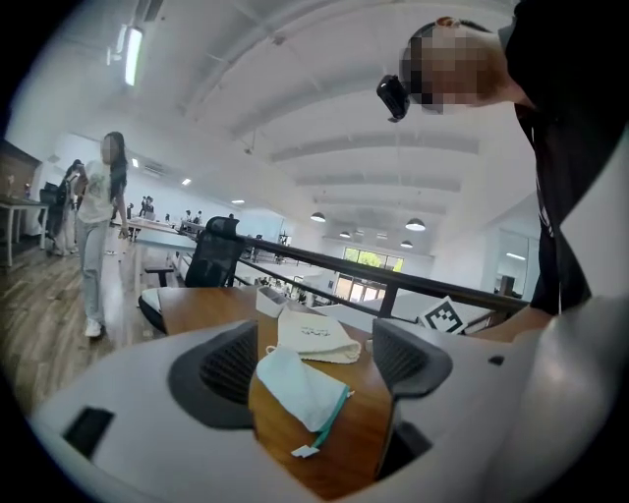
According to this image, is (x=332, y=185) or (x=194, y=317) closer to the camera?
(x=194, y=317)

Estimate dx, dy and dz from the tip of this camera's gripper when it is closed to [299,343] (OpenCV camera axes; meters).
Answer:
(-0.055, 0.227, 0.291)

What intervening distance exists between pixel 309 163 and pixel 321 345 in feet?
15.787

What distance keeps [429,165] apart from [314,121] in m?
2.883

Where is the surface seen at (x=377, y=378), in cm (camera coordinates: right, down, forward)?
(17.1, 34.9, 30.9)

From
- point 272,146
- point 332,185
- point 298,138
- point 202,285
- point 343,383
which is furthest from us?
point 332,185

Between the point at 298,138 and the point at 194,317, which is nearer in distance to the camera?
the point at 194,317

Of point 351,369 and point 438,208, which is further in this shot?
point 438,208

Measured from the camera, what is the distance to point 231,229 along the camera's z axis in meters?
1.117

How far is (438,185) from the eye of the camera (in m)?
3.212

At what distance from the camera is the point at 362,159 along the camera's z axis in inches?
136.50

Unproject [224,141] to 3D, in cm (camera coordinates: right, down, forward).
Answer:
(-237.1, -285.2, 302.8)

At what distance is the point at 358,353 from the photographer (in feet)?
1.238

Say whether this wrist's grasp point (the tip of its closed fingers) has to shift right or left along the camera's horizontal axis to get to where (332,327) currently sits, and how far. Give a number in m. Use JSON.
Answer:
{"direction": "right", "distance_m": 0.063}

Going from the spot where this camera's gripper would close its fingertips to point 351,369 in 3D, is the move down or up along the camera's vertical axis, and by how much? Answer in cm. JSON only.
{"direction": "down", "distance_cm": 28.1}

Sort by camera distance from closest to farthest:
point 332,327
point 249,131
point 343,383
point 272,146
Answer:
1. point 343,383
2. point 332,327
3. point 249,131
4. point 272,146

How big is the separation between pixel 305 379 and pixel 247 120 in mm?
4286

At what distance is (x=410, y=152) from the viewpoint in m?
2.652

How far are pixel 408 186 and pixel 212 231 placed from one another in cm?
466.0

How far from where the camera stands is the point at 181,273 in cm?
231.8

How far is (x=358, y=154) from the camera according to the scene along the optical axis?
10.871ft

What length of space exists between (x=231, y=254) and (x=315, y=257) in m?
0.688

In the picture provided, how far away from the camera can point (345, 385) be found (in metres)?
0.264

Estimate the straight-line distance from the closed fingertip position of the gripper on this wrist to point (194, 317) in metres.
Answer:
0.502

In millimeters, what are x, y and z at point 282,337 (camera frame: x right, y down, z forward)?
(-102, 277, 423)

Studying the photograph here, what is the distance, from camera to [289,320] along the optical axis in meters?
0.552

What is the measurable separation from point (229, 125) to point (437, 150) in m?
4.827
